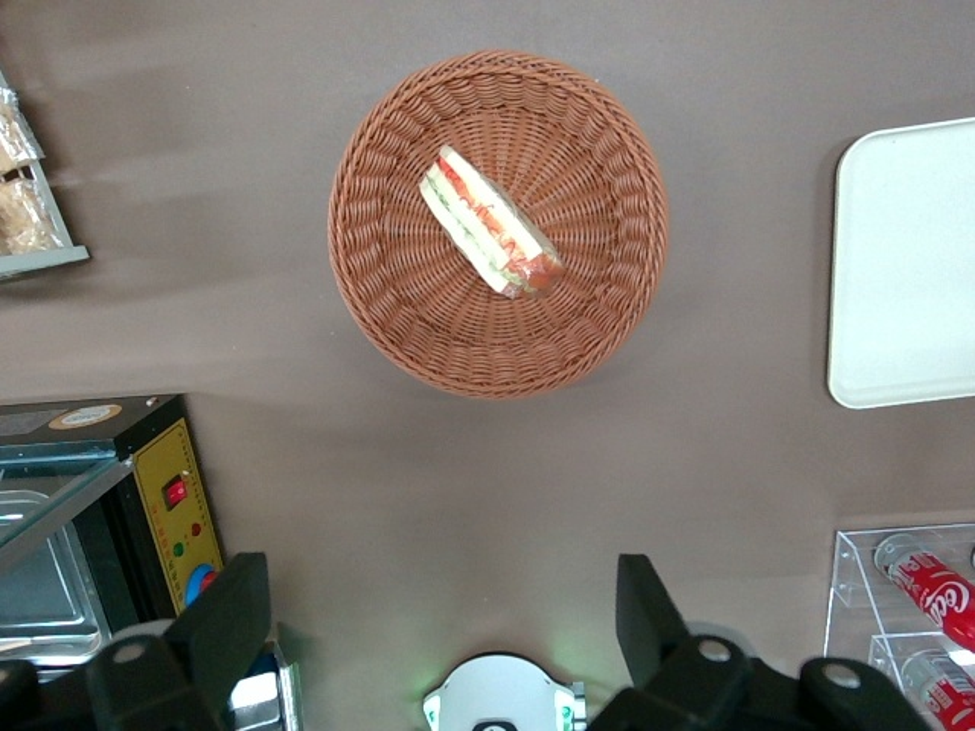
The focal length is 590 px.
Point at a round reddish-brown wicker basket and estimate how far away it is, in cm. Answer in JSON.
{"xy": [398, 297], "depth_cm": 56.8}
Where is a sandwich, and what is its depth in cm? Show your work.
Location: (489, 226)
Edges: (458, 250), (513, 201)
Span in the image = √((513 - 458)² + (250 - 201)²) = 74 px
Real span ≈ 5.9 cm
Distance = focal length · real span / span in the image = 590 · 5.9 / 74 = 47.0 cm
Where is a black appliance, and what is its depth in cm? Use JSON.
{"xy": [154, 518], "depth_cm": 55.1}
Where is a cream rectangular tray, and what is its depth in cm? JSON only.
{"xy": [908, 274], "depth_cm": 56.2}
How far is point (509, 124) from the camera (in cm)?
51.7
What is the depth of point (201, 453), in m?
0.644
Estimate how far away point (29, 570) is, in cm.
57.2
